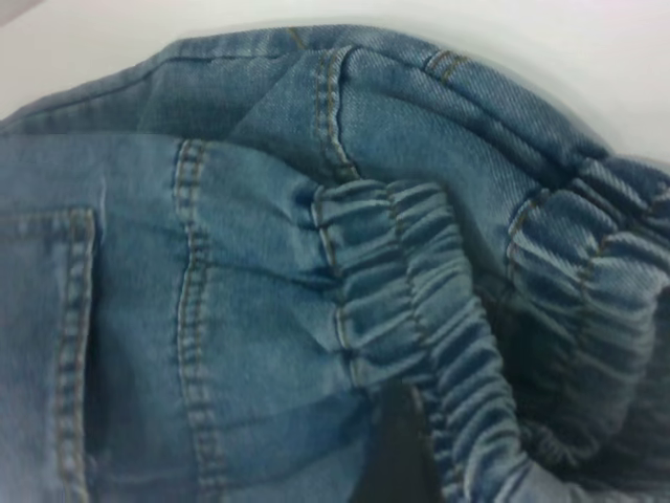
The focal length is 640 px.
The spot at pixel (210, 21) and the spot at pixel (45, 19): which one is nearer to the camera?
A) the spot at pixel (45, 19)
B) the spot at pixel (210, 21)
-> B)
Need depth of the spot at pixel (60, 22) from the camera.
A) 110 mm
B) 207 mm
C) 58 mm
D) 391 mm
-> D)
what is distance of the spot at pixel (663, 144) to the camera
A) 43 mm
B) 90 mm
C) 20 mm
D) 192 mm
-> D)
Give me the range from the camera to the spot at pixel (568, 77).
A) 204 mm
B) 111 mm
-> A)
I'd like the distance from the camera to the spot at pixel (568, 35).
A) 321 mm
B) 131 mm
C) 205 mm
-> C)
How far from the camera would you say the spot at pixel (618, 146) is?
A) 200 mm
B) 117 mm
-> A)
